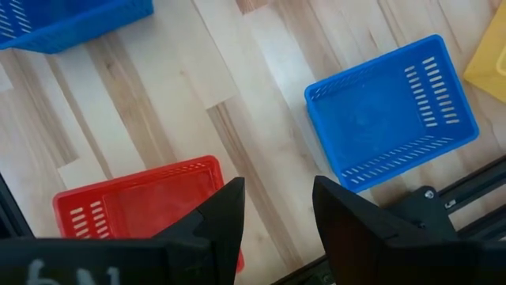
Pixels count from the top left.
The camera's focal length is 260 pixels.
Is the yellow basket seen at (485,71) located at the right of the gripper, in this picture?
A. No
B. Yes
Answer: B
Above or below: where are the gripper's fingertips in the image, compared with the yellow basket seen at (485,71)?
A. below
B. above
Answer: A
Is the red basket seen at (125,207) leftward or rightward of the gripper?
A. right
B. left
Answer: B
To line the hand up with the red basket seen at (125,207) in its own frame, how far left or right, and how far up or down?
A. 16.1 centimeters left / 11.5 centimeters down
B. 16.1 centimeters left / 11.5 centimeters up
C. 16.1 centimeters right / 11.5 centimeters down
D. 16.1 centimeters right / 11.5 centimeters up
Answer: A
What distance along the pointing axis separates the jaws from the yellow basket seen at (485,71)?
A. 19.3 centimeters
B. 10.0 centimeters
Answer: A
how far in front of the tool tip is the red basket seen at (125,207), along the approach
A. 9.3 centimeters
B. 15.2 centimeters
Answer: B
